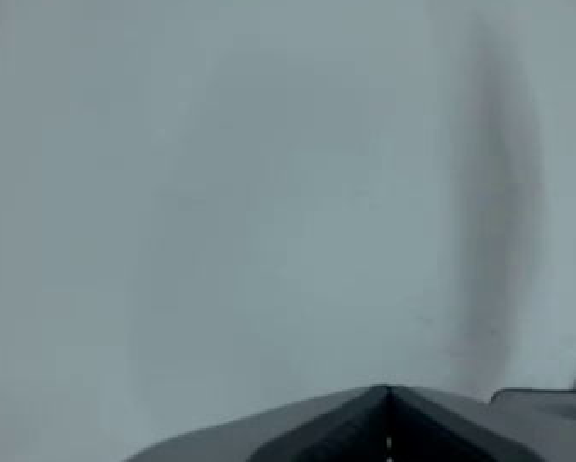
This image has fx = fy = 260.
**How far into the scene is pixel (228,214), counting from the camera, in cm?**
23.4 centimeters

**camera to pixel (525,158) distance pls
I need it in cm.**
28.9 centimeters

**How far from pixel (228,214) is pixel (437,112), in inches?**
10.0 inches

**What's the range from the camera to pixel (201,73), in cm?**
21.4 centimeters

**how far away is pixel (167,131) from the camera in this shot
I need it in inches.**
8.5 inches

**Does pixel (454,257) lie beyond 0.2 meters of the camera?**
Yep

